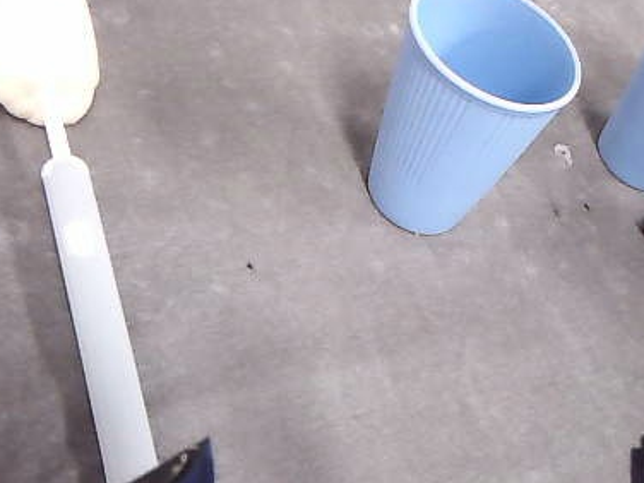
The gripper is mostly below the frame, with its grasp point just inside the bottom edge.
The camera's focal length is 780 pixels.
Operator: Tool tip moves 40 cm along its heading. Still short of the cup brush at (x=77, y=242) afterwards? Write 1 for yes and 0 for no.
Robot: 0
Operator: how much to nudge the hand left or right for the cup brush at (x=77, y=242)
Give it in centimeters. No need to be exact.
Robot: 14 cm to the left or so.
